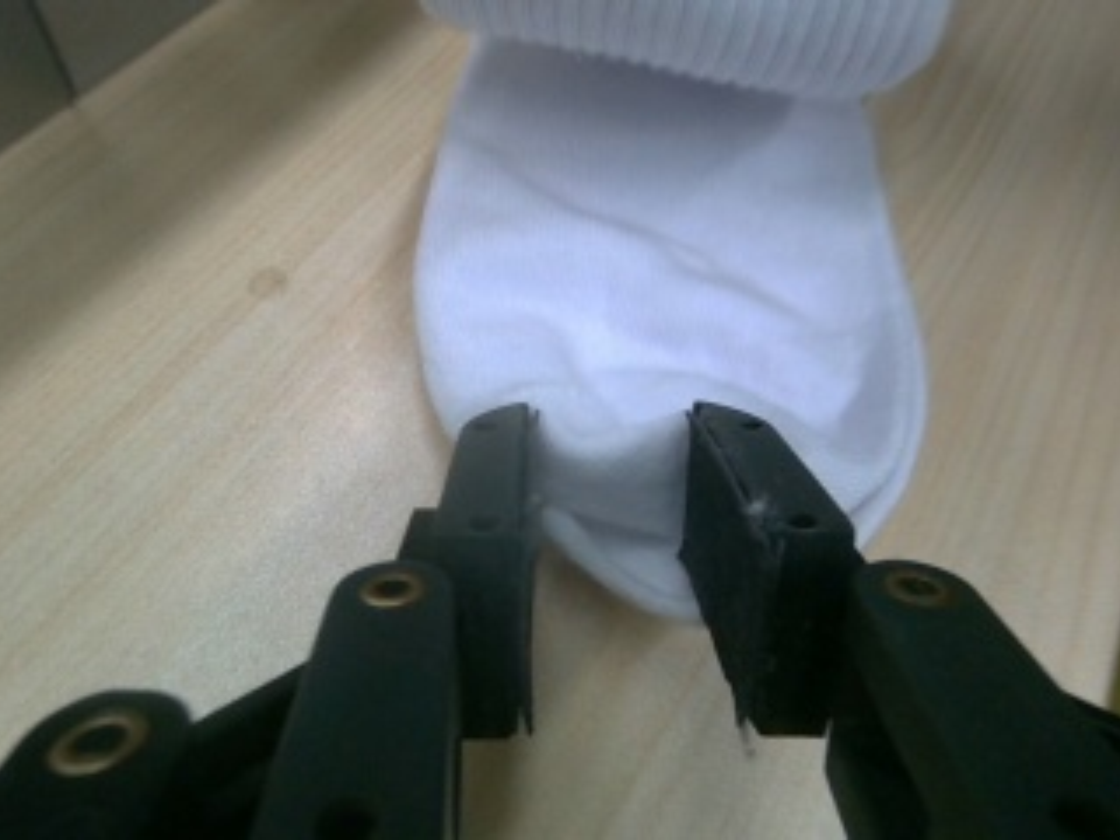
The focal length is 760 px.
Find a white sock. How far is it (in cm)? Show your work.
Location: (659, 264)
Opposite edges: (418, 298), (921, 387)
Span in pixels = √((921 - 418)² + (387 - 298)²) = 511 px
True span ≈ 8.1 cm
Depth = focal length · true span / span in pixels = 760 · 8.1 / 511 = 12.0 cm
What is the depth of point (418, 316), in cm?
12.2
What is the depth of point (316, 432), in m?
0.119
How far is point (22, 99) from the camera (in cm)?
12.4
